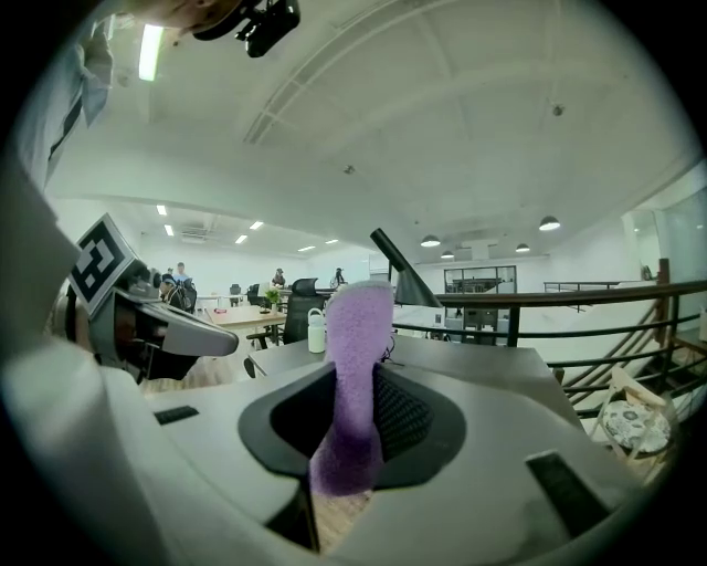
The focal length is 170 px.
### So which is further, pixel 357,124 or pixel 349,292?
Pixel 357,124

### How far does the camera sit from pixel 453,163?
Approx. 2.6 m

### what depth is pixel 328,186 at
Approx. 3.1 m

### Is pixel 310,294 less than 0.72 m out from the lens? Write 1 for yes and 0 for no.
0

### Measure how far pixel 310,294 and pixel 349,292 are from each other.
Approx. 1.4 m

### What distance is pixel 283,313 from the camera at?
Approx. 1.9 m

